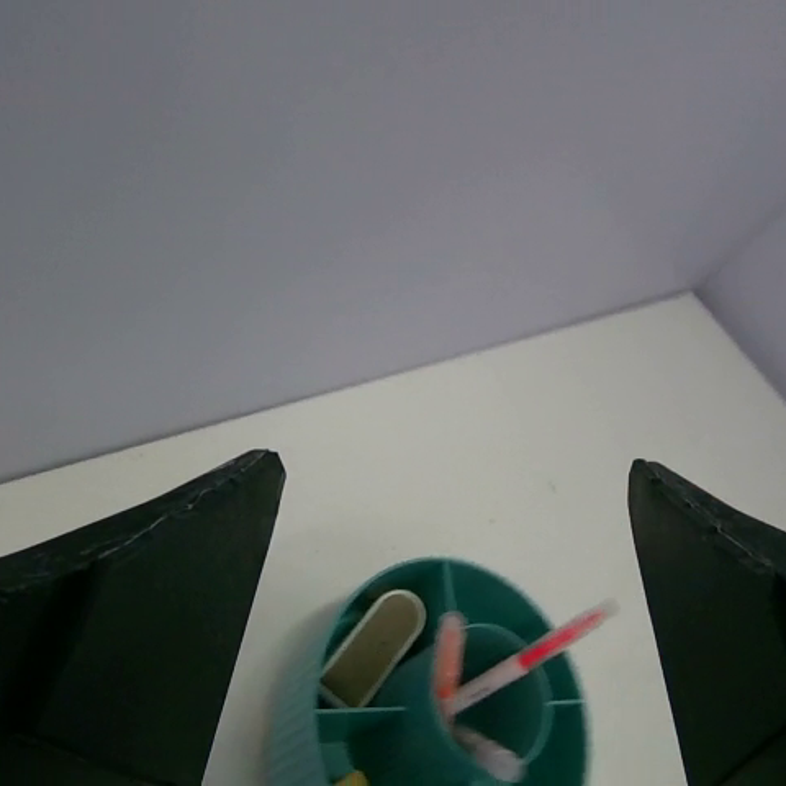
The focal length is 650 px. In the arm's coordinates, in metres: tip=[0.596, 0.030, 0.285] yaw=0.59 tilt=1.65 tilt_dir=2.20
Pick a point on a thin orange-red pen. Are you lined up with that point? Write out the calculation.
Thin orange-red pen: at (526, 659)
Going straight down, the gripper lands at: (209, 757)
Offset right in the image ~ 0.111 m
Offset up in the image ~ 0.029 m
Image right, in the arm's axes = (cos(yaw), sin(yaw)) = (cos(0.59), sin(0.59)) = (0.831, 0.556)
Image up, in the arm's axes = (-sin(yaw), cos(yaw)) = (-0.556, 0.831)
Move = offset right * image right + offset up * image up = 0.111 * (0.831, 0.556) + 0.029 * (-0.556, 0.831) = (0.076, 0.086) m
New position = tip + move = (0.596, 0.030) + (0.076, 0.086) = (0.672, 0.116) m
Length of the move = sqrt(0.076**2 + 0.086**2) = 0.115 m
Lined up (within 0.02 m)? 0.115 >= 0.02, so no
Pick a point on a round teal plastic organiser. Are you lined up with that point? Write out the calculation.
Round teal plastic organiser: at (305, 721)
Going straight down, the gripper lands at: (209, 757)
Offset right in the image ~ 0.022 m
Offset up in the image ~ -0.004 m
Image right, in the arm's axes = (cos(yaw), sin(yaw)) = (cos(0.59), sin(0.59)) = (0.831, 0.556)
Image up, in the arm's axes = (-sin(yaw), cos(yaw)) = (-0.556, 0.831)
Move = offset right * image right + offset up * image up = 0.022 * (0.831, 0.556) + (-0.004) * (-0.556, 0.831) = (0.021, 0.009) m
New position = tip + move = (0.596, 0.030) + (0.021, 0.009) = (0.617, 0.039) m
Length of the move = sqrt(0.021**2 + 0.009**2) = 0.023 m
Lined up (within 0.02 m)? 0.023 >= 0.02, so no
